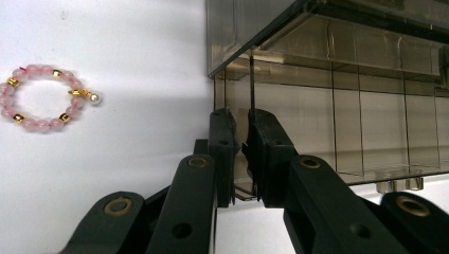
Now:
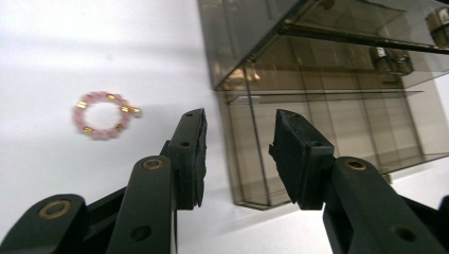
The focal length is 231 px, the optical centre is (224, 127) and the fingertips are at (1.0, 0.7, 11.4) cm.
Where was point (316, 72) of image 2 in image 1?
[351, 69]
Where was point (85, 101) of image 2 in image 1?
[18, 77]
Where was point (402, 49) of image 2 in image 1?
out of view
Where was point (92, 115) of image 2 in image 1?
[27, 98]
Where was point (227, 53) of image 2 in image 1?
[228, 32]
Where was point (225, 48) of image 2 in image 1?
[226, 27]
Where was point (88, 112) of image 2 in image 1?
[21, 93]
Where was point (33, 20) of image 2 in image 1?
out of view
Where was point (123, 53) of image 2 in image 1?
[85, 11]
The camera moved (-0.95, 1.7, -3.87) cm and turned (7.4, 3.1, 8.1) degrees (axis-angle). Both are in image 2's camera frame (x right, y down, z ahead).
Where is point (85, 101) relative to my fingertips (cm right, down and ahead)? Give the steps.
Same point in image 1: (18, 77)
Lens distortion: small
Corrected for the turn = (18, 77) rotated by (-7.4, -3.1, -8.1) degrees = (-6, 137)
Parallax in x = -6 - 85 = -91 px
Pixels from centre = -6 - 224 = -230 px
Depth = (focal length * move right - pixels from centre * move ahead) / parallax = (231 * (-0.95) - (-230) * (-3.87)) / (-91) = (-219.45 - 890.1) / (-91) = -1109.55 / (-91) = 12.2 cm
Right of the camera = (x - centre x) * depth / focal length = (85 - 224) * 12.2 / 231 = -7.3 cm
Down from the camera = (y - centre y) * depth / focal length = (101 - 127) * 12.2 / 231 = -1.4 cm
From the fingertips = (right, down, depth) - fingertips = (-7.3, -1.4, 12.2) - (1.0, 0.7, 11.4) = (-8.3, -2.1, 0.8) cm
Between the fingers? no
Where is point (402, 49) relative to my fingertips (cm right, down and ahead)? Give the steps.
Same point in image 1: out of view, so can't triangulate
Estimated depth: about 14.3 cm
Right of the camera: about 11.2 cm
Down from the camera: about -4.9 cm
From the fingertips = (right, down, depth) - fingertips = (11.2, -4.9, 14.3) - (1.0, 0.7, 11.4) = (10.2, -5.6, 2.9) cm
Between the fingers? no
